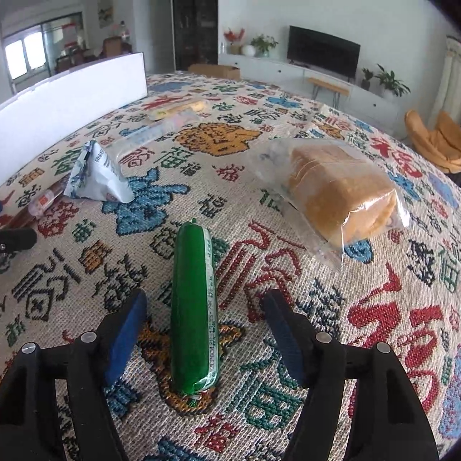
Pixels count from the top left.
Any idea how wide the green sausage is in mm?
approximately 22 millimeters

